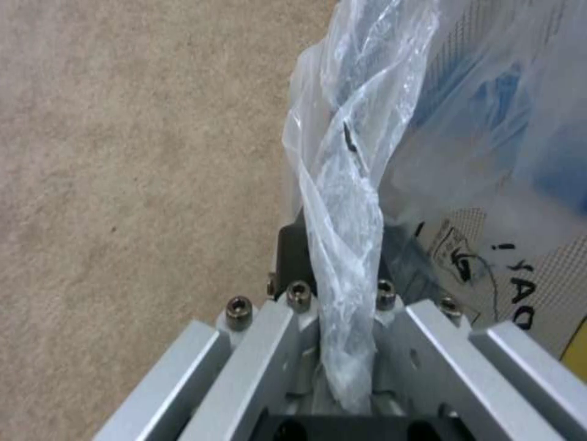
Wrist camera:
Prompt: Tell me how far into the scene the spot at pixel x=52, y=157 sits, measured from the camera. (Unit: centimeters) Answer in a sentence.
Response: From where the picture was taken, the spot at pixel x=52, y=157 is about 42.7cm away.

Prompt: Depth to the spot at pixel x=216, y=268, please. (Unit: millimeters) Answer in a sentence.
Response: In this image, the depth of the spot at pixel x=216, y=268 is roughly 363mm.

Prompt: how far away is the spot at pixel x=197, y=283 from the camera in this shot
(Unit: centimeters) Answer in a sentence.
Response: From the lens, the spot at pixel x=197, y=283 is about 35.8cm away.

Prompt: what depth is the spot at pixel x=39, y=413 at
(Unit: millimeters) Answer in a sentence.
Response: The camera is separated from the spot at pixel x=39, y=413 by 319mm.

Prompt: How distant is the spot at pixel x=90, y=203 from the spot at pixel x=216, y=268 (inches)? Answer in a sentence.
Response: The spot at pixel x=216, y=268 and the spot at pixel x=90, y=203 sit about 7.7in from each other.

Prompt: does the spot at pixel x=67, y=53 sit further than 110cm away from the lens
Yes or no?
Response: no

